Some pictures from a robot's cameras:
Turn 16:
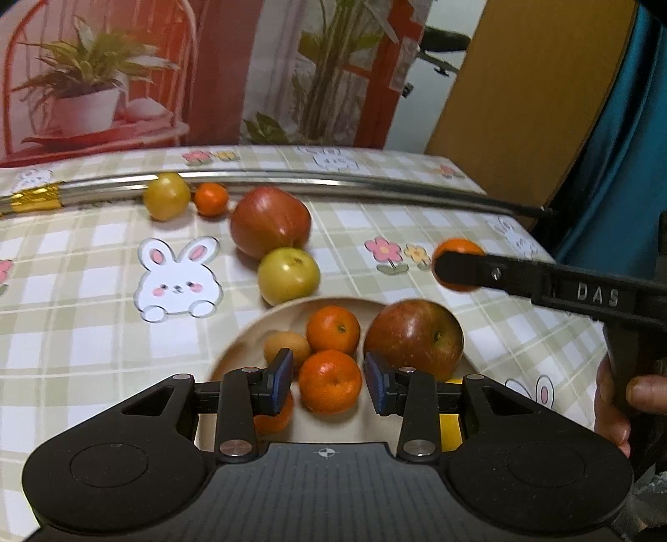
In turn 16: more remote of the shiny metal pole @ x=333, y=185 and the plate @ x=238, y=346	the shiny metal pole
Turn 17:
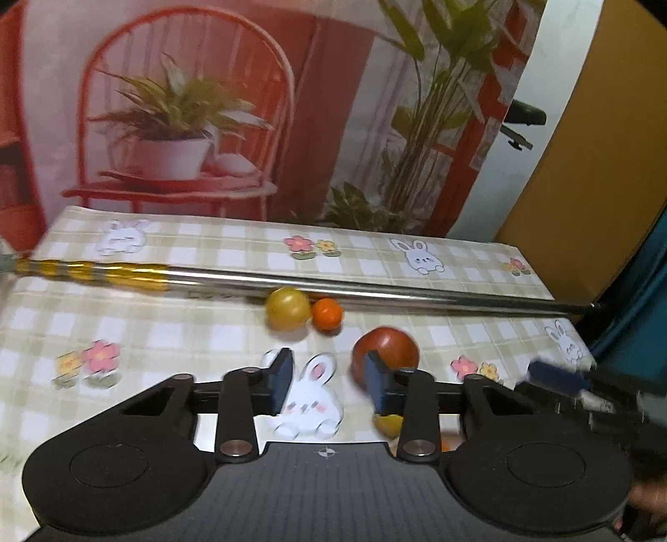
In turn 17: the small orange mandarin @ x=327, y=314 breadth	3.5 cm
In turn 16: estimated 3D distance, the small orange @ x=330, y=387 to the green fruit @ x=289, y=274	8.6 cm
